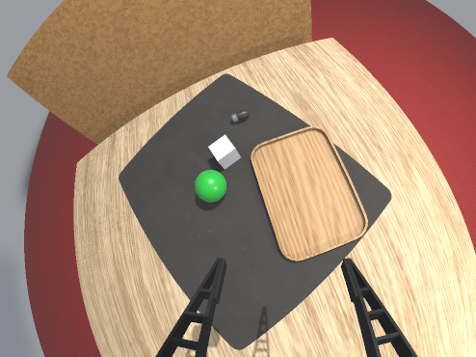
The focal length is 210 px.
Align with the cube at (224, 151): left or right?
left
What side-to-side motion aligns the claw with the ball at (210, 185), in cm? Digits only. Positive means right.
-11.4
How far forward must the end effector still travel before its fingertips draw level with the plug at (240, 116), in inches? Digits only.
14.2
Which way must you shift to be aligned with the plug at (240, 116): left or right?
left
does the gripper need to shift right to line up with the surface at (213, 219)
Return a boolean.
False
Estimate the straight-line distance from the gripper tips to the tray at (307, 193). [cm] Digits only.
25.5
